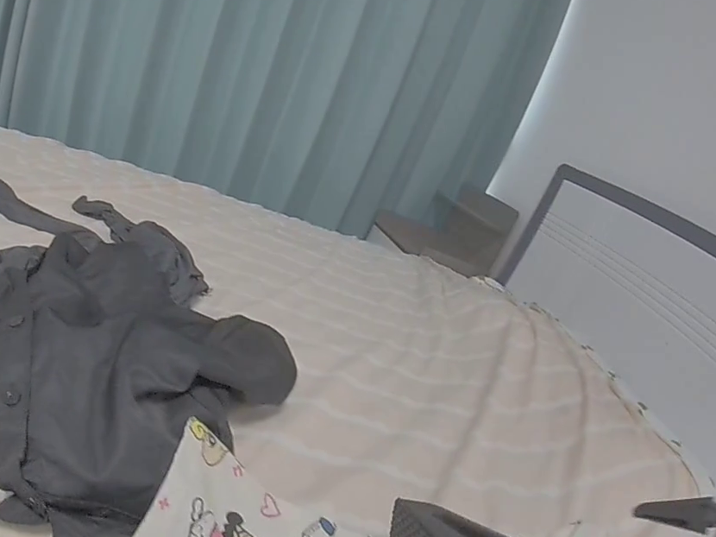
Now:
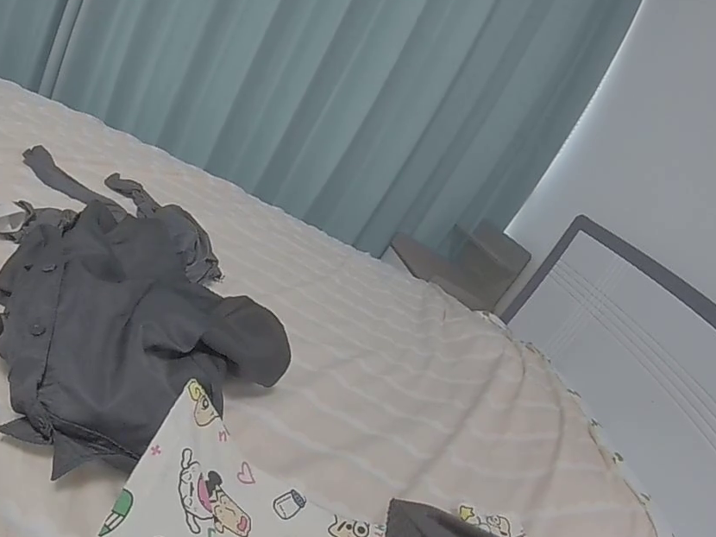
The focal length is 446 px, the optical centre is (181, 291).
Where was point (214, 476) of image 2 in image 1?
[234, 517]
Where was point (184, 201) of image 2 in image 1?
[158, 214]
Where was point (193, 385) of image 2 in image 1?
[195, 423]
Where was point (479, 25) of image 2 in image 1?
out of view
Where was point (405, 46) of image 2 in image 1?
[360, 19]
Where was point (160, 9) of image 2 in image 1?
[105, 19]
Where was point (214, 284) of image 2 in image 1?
[202, 302]
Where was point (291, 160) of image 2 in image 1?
[261, 153]
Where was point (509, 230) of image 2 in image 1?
[491, 189]
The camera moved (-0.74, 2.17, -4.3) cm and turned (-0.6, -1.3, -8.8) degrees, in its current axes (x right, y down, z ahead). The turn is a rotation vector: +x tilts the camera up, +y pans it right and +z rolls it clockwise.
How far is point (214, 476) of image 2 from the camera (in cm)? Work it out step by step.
In image 1: (234, 517)
Lens distortion: too large to triangulate
Depth ≈ 36.3 cm
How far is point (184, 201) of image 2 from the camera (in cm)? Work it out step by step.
In image 1: (158, 214)
Lens distortion: small
With the camera's turn undone = (158, 214) rotated by (0.6, 1.3, 8.8) degrees = (180, 207)
Parallax in y = 207 − 201 = 6 px, too small to triangulate
Depth ≈ 93.5 cm
